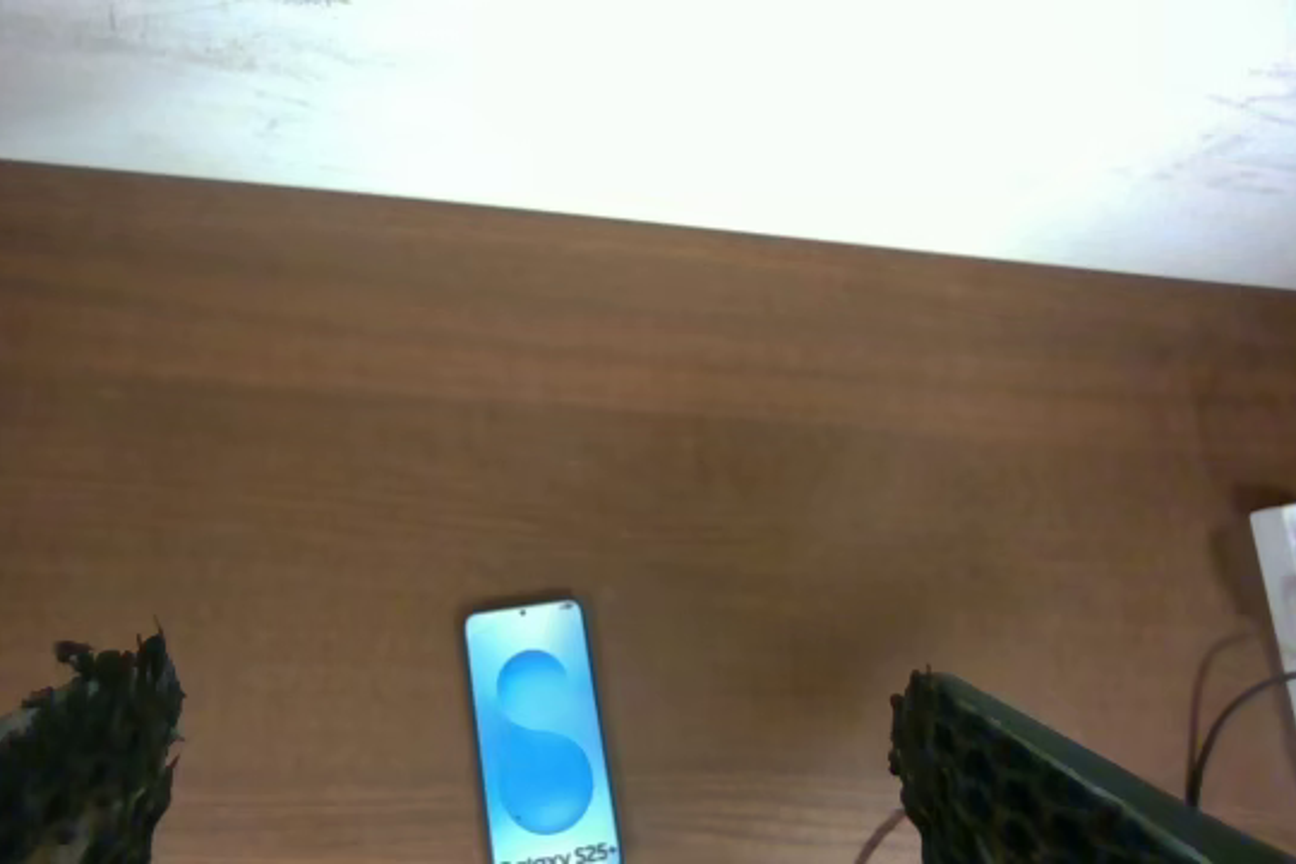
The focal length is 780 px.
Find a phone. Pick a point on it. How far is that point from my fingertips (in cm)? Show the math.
Where the fingertips would meet: pixel (543, 709), depth ≈ 9.5 cm
Phone: pixel (546, 790), depth ≈ 45.0 cm
Forward = object depth - fingertip depth = 45.0 - 9.5 = 35.5 cm
Right of the fingertips ≈ -0.2 cm
Down from the fingertips ≈ 17.3 cm
Distance = sqrt(forward^2 + right^2 + down^2) = sqrt(35.5^2 + (-0.2)^2 + 17.3^2) = 39.5 cm
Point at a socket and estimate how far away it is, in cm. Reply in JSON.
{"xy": [1282, 524], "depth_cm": 55.2}
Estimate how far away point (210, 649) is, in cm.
45.4
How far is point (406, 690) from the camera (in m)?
0.462
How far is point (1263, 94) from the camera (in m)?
0.441
